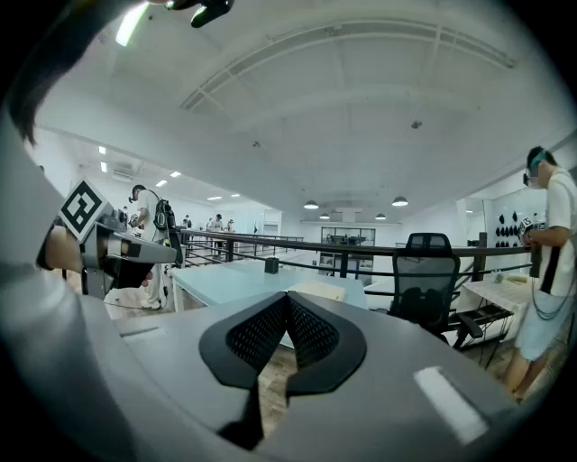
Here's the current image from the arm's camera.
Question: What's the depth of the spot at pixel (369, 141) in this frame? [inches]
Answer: It's roughly 108.7 inches from the lens.

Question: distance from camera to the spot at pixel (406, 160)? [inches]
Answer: The spot at pixel (406, 160) sits about 113.0 inches away.

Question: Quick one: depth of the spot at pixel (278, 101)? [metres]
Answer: Depth: 2.068 metres.

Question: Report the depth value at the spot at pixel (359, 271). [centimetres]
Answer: Roughly 111.3 centimetres from the viewpoint.

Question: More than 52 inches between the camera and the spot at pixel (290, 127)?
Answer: yes

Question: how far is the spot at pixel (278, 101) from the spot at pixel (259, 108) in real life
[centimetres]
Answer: About 41.8 centimetres, straight-line.

